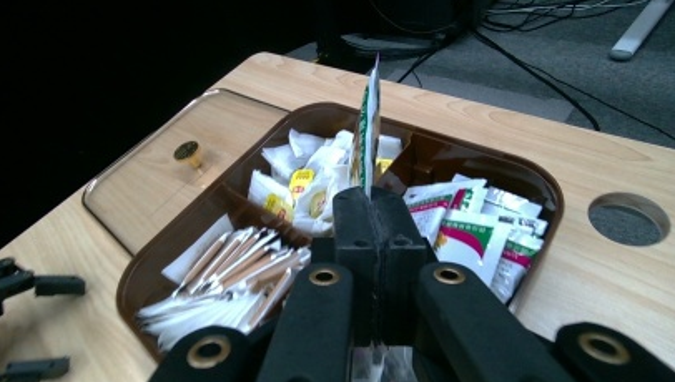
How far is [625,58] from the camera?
1.294 meters

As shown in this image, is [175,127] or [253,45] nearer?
[175,127]

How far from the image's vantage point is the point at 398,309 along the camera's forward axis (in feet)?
0.269

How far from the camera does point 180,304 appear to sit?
0.270 metres

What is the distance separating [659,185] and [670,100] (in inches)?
47.47

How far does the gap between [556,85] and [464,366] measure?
5.018ft

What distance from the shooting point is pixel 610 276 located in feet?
0.822

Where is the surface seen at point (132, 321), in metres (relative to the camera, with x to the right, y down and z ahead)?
(-0.148, 0.094, 0.256)

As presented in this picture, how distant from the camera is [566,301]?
0.248m

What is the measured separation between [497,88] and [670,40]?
0.611 metres

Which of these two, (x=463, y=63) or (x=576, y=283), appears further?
(x=463, y=63)

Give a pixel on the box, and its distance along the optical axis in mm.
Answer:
[532,180], 254 mm

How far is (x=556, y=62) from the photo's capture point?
138.9 centimetres

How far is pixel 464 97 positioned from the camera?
140.2 centimetres

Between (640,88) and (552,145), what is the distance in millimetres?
1227

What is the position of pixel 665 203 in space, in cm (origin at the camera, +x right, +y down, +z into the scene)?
(24.9, 0.9, 27.4)

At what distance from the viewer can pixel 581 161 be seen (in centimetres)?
31.5

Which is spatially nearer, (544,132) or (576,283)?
(576,283)
